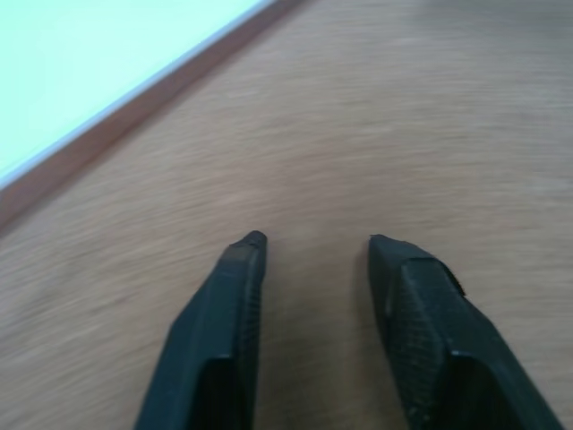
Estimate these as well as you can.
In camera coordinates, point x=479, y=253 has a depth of 10.5 cm.
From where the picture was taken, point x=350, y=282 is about 10.2 cm away.
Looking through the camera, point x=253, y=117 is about 14.4 cm away.
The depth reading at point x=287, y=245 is 11.1 cm.
